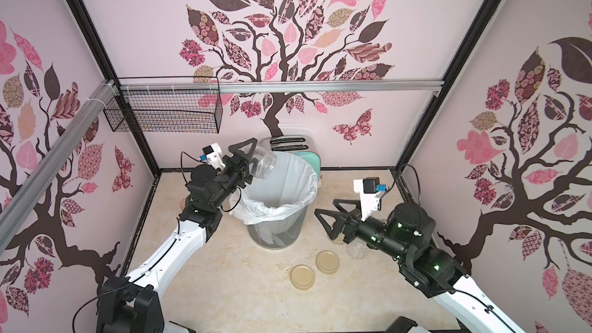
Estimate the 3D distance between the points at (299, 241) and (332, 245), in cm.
12.4
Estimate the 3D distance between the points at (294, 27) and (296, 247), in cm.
75.3
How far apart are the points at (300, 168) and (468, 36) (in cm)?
67.4
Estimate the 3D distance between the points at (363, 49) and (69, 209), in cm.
104.8
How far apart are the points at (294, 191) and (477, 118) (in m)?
0.63
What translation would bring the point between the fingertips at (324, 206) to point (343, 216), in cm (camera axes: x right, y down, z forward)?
1.7, 1.6, -10.0
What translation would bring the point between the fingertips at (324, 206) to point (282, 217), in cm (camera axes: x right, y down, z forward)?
-10.0, 3.9, 11.8
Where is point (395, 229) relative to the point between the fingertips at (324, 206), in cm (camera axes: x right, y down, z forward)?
10.1, 3.5, -15.5
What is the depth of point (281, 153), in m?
0.90
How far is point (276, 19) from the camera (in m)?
0.80
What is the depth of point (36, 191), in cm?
58.8
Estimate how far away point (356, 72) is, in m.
0.94
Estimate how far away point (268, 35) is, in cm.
83.1
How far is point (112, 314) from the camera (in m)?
0.43
